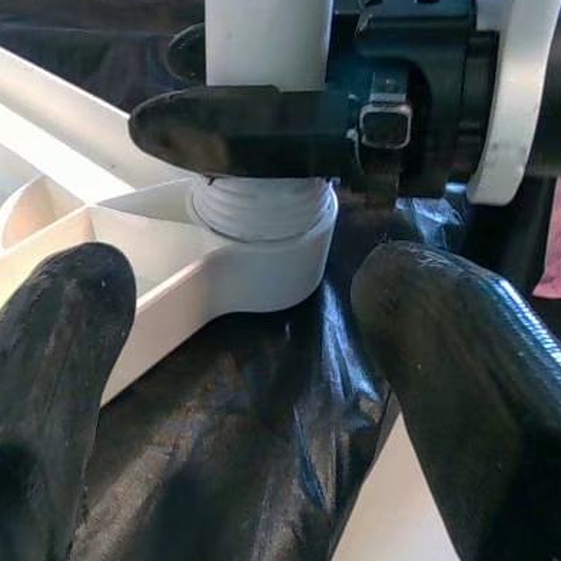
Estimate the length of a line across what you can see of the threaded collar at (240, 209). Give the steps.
Actual span ≈ 4.3 cm
Edge pixels: (187, 209), (321, 211)
Span in the image = √((321 - 187)² + (211 - 209)²) = 134 px
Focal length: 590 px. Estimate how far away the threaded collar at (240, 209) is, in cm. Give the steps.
Distance = focal length × actual span / span in the image = 590 × 4.3 / 134 = 18.9 cm
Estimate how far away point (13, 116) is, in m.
0.264
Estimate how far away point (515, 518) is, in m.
0.062
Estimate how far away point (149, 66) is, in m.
0.313
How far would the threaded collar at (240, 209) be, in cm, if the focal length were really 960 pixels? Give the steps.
Distance = focal length × actual span / span in the image = 960 × 4.3 / 134 = 30.8 cm
